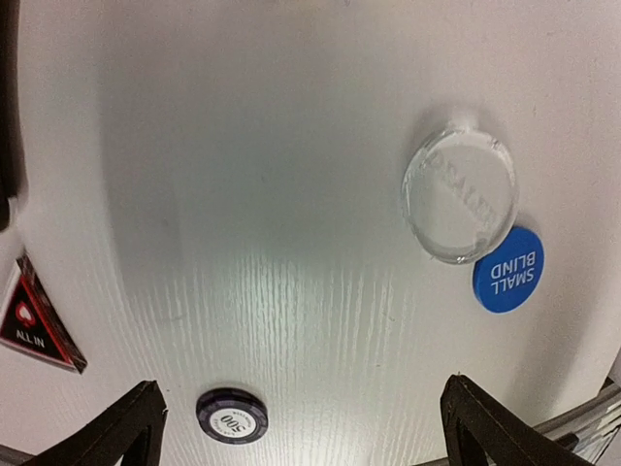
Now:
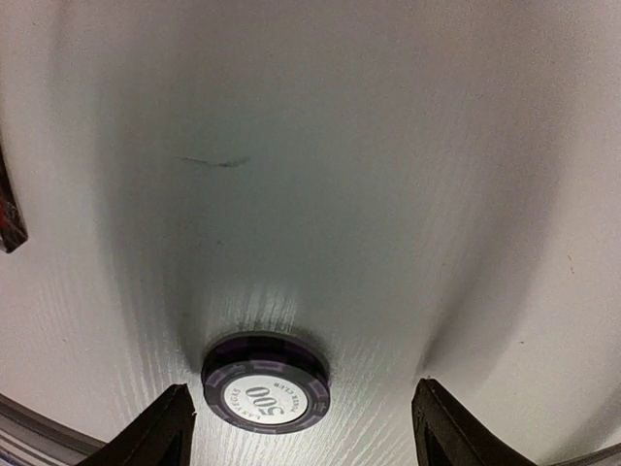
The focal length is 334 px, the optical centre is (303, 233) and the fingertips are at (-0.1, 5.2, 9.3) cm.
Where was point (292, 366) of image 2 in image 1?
[238, 401]
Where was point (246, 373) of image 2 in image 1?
[217, 409]
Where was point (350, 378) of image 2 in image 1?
[273, 402]
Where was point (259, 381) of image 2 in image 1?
[225, 412]
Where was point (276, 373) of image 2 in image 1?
[231, 406]
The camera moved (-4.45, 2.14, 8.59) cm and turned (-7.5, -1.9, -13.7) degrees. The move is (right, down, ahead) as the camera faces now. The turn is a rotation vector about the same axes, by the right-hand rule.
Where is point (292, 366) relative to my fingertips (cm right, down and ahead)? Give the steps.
In image 1: (238, 401)
Lens distortion: too large to triangulate
Depth ≈ 8.8 cm
Right of the camera ≈ -0.3 cm
Down from the camera ≈ 3.7 cm
From the fingertips = (right, down, depth) - fingertips = (-0.3, 3.7, 8.8) - (-0.1, 5.2, 9.3) = (-0.2, -1.5, -0.5) cm
Would closing now pinch that exact spot? maybe
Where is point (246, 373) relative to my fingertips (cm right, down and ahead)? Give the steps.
In image 1: (217, 409)
Lens distortion: too large to triangulate
Depth ≈ 8.9 cm
Right of the camera ≈ -1.6 cm
Down from the camera ≈ 4.0 cm
From the fingertips = (right, down, depth) - fingertips = (-1.6, 4.0, 8.9) - (-0.1, 5.2, 9.3) = (-1.5, -1.2, -0.4) cm
Would closing now pinch that exact spot? maybe
